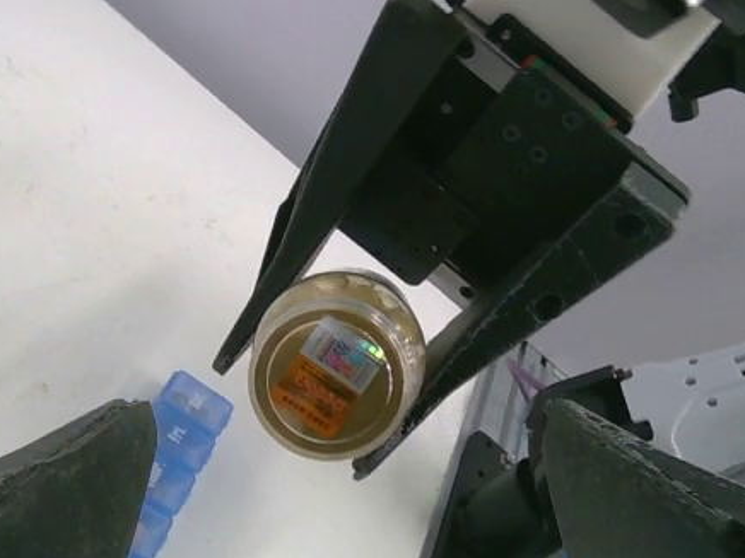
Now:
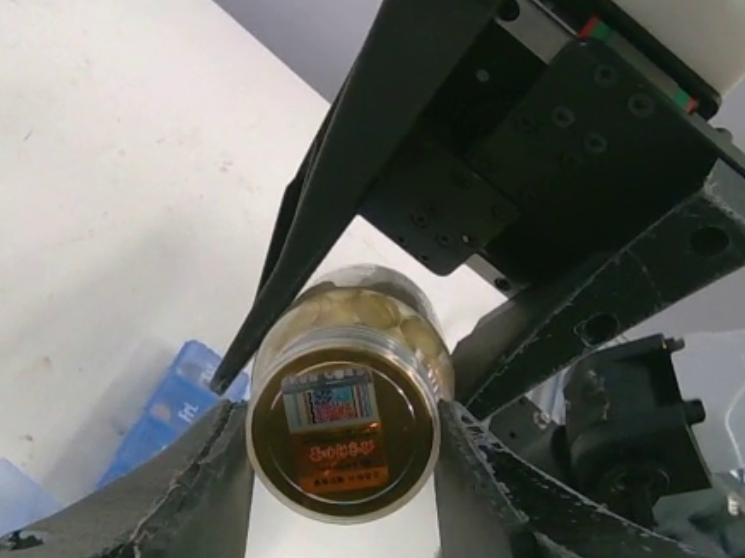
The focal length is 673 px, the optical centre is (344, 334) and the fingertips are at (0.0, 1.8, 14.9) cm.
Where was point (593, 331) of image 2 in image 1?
[542, 309]
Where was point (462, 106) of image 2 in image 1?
[429, 132]
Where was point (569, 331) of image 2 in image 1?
[523, 309]
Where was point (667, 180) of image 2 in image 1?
[594, 180]
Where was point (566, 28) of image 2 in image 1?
[512, 63]
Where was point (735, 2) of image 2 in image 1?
[635, 41]
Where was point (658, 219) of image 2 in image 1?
[589, 209]
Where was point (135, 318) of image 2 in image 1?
[126, 351]
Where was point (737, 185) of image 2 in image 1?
[649, 182]
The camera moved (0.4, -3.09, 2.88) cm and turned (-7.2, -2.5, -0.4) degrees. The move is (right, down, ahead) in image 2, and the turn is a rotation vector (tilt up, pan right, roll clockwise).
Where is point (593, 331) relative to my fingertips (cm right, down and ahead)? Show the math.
Same point in image 1: (542, 309)
Lens distortion: small
With the camera's turn undone = (542, 309) rotated by (7.2, 2.5, 0.4) degrees = (578, 224)
Shift in y = 224 - 331 = -107 px
Pixels from centre = 224 - 334 = -110 px
Depth = (focal length × move down - pixels from centre × move ahead) / shift = (673 × (-3.09) - (-110) × 2.88) / (-107) = (-2079.57 - (-316.8)) / (-107) = -1762.77 / (-107) = 16.5 cm
Right of the camera = (x - centre x) × depth / focal length = (593 - 344) × 16.5 / 673 = 6.1 cm
Down from the camera = (y - centre y) × depth / focal length = (331 - 334) × 16.5 / 673 = -0.1 cm
From the fingertips = (right, down, depth) - fingertips = (6.1, -0.1, 16.5) - (0.0, 1.8, 14.9) = (6.1, -1.9, 1.6) cm
Between the fingers? no
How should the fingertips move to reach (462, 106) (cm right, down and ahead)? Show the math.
Same point in image 1: (429, 132)
Lens distortion: small
With the camera's turn undone = (429, 132) rotated by (7.2, 2.5, 0.4) degrees = (466, 35)
Shift in y = 35 - 106 = -71 px
Pixels from centre = 35 - 334 = -299 px
Depth = (focal length × move down - pixels from centre × move ahead) / shift = (673 × (-3.09) - (-299) × 2.88) / (-71) = (-2079.57 - (-861.12)) / (-71) = -1218.45 / (-71) = 17.2 cm
Right of the camera = (x - centre x) × depth / focal length = (462 - 344) × 17.2 / 673 = 3.0 cm
Down from the camera = (y - centre y) × depth / focal length = (106 - 334) × 17.2 / 673 = -5.8 cm
From the fingertips = (right, down, depth) - fingertips = (3.0, -5.8, 17.2) - (0.0, 1.8, 14.9) = (3.0, -7.6, 2.3) cm
Between the fingers? no
